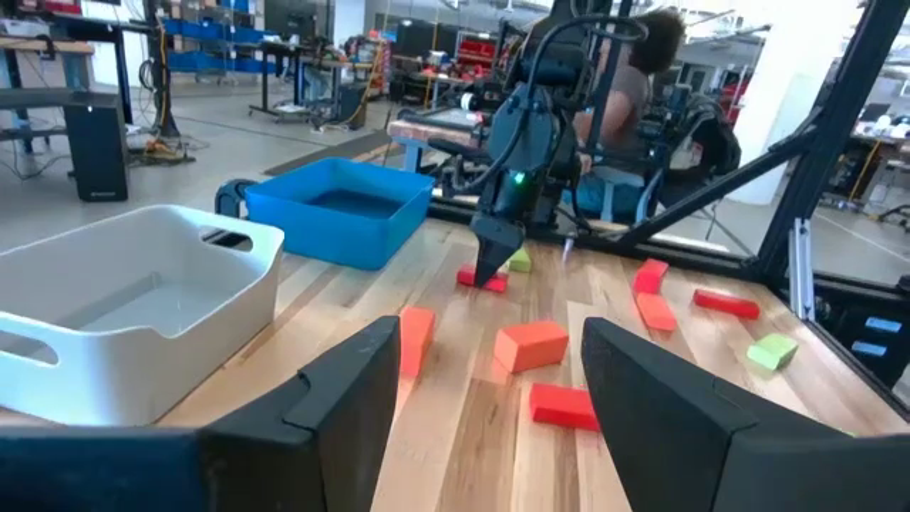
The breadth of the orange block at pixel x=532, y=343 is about 0.039 meters.
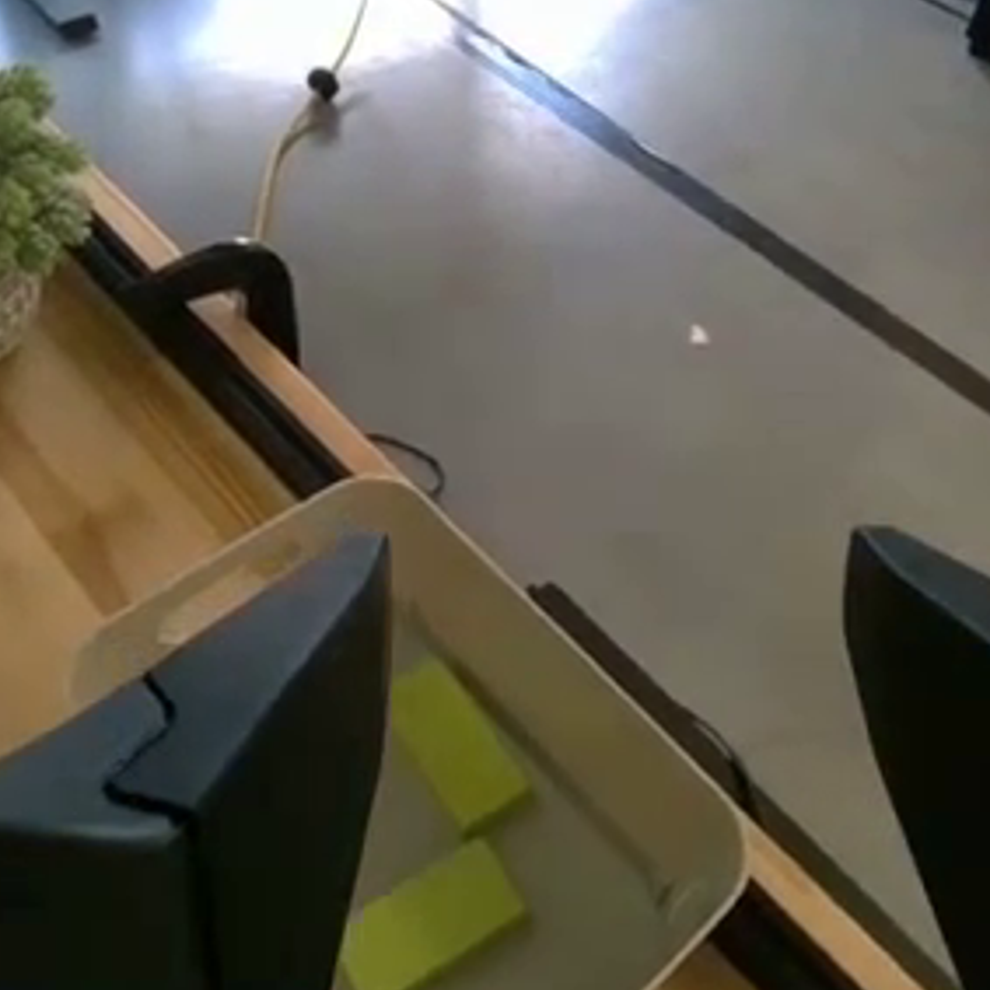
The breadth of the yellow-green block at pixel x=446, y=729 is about 0.031 meters.
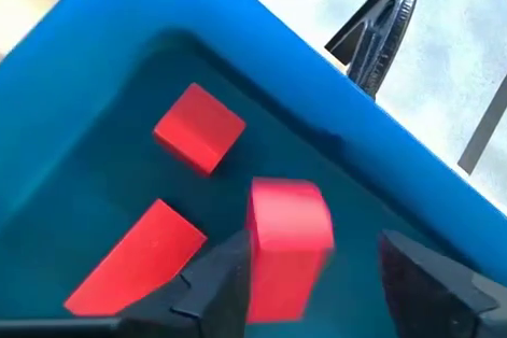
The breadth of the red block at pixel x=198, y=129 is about 0.031 meters.
